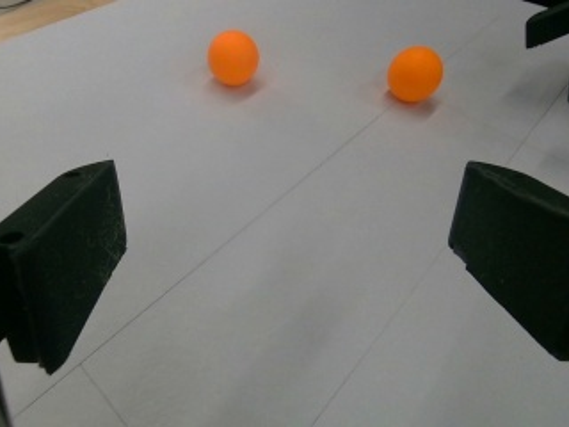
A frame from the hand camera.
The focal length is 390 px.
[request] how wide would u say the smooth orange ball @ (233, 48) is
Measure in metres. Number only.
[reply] 0.038
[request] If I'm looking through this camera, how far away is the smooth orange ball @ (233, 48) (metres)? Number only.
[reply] 0.285
